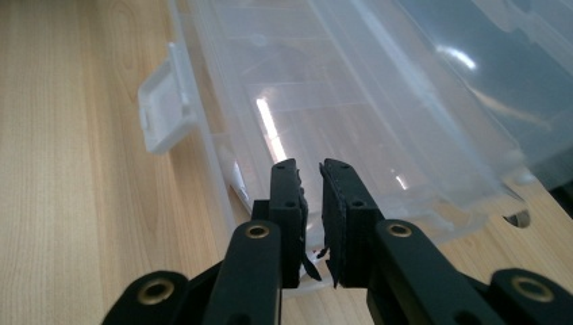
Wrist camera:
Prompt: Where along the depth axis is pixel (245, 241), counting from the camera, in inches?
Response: 2.6

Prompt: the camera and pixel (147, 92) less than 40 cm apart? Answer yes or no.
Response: yes

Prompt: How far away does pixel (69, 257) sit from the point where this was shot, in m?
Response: 0.210

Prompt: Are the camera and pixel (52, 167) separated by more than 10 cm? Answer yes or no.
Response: yes

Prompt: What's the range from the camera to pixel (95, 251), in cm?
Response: 21.7

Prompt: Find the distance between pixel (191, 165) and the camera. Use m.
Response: 0.274

